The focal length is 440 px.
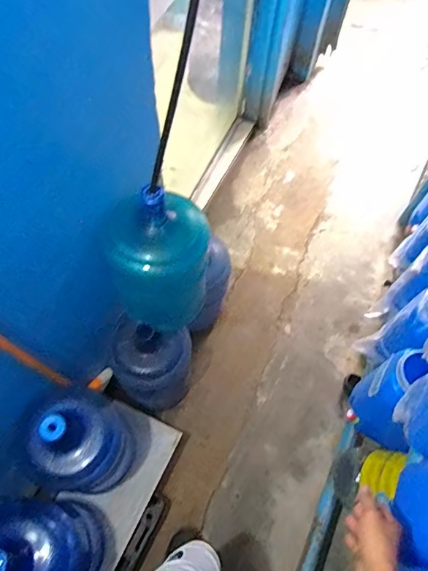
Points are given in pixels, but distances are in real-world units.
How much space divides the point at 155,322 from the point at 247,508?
2.267ft

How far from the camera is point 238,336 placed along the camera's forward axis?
170.9cm

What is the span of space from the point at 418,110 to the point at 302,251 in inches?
41.78

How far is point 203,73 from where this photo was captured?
7.570ft

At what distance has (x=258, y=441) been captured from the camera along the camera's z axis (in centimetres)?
149.3

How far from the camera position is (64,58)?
2.522 ft

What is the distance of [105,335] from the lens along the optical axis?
3.999 ft

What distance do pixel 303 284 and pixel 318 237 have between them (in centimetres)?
24.1

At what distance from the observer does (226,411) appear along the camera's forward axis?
155.2 centimetres

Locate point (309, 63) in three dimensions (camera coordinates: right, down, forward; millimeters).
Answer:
(464, -1071, 2227)

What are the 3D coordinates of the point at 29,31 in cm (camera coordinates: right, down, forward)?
(-27.2, -37.3, 68.1)

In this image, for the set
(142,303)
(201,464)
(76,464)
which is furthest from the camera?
(201,464)

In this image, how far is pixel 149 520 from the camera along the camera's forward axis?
131.0 centimetres

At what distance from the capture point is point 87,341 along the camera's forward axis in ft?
3.93

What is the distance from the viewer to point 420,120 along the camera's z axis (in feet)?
7.45

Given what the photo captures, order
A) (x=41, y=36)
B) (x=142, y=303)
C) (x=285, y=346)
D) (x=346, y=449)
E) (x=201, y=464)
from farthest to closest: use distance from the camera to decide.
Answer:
(x=285, y=346)
(x=201, y=464)
(x=346, y=449)
(x=142, y=303)
(x=41, y=36)

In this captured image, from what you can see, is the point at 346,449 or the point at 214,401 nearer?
the point at 346,449

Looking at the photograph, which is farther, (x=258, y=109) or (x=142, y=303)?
(x=258, y=109)

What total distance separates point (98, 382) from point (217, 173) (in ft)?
3.44

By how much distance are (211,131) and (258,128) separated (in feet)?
0.73

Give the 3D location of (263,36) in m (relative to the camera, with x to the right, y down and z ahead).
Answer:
(0.193, -0.967, 1.797)

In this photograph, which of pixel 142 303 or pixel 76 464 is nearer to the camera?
pixel 76 464

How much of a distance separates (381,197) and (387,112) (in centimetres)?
53.6
